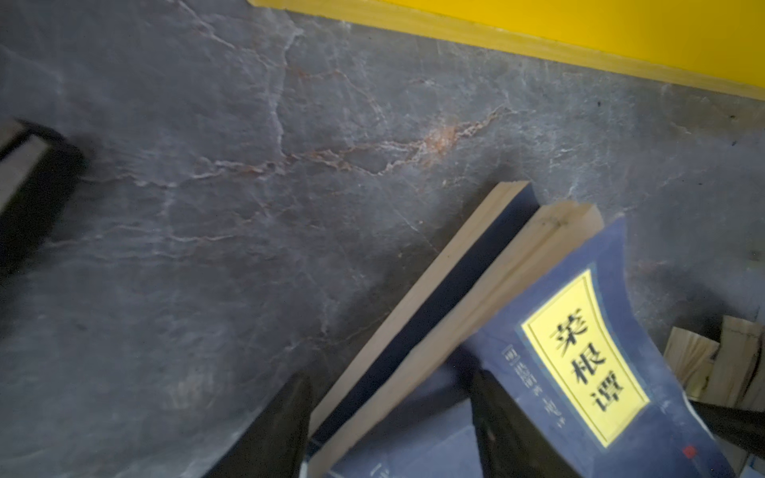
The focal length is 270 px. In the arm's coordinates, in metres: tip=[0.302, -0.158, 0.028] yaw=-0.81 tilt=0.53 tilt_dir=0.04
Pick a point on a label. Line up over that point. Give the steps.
Label: at (567, 332)
Spot straight below the gripper: (385, 390)
Error right in the image ≈ 0.068 m
Error up in the image ≈ 0.016 m
Image right, in the arm's axes = (cos(yaw), sin(yaw)) = (cos(-0.81), sin(-0.81)) = (0.689, -0.724)
Image up, in the arm's axes = (-sin(yaw), cos(yaw)) = (0.724, 0.689)
Move = error right × image right + error up × image up = 0.068 × (0.689, -0.724) + 0.016 × (0.724, 0.689) = (0.058, -0.038) m
Target = tip + move = (0.302, -0.158) + (0.058, -0.038) = (0.360, -0.196) m
Length of the move = √(0.058² + (-0.038)²) = 0.069 m
Lined up before the move (within 0.02 m)? 0.069 ≥ 0.02, so no
